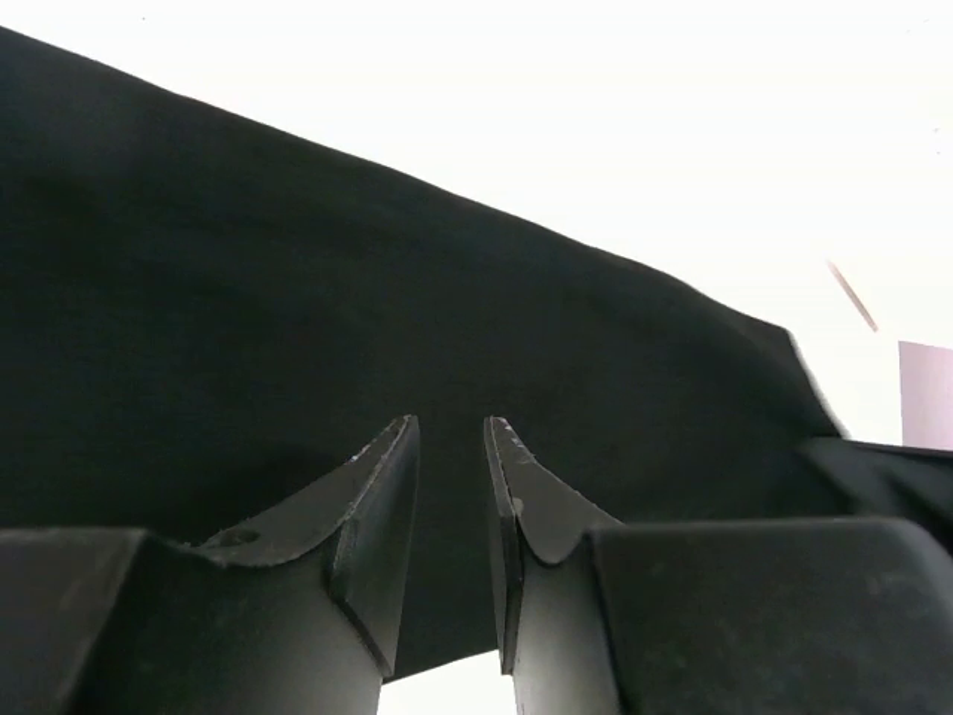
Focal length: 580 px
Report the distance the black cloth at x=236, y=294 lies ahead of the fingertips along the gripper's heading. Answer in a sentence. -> To be level with the black cloth at x=236, y=294, the gripper must still advance 1.7 in.
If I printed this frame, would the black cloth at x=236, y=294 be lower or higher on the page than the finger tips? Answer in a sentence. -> In the frame, the black cloth at x=236, y=294 appears higher than the finger tips.
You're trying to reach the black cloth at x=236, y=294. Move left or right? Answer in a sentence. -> Relative to the end effector, the black cloth at x=236, y=294 falls on the left.
